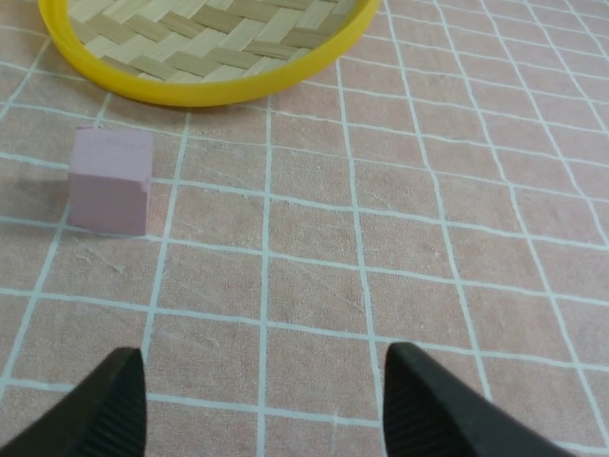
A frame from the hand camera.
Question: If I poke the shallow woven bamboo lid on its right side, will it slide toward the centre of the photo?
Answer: no

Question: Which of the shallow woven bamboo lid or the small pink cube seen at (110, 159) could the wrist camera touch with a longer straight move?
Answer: the shallow woven bamboo lid

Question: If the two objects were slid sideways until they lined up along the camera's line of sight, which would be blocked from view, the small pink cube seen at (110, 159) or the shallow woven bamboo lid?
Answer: the shallow woven bamboo lid

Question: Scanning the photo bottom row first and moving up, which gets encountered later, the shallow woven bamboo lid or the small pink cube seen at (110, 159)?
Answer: the shallow woven bamboo lid

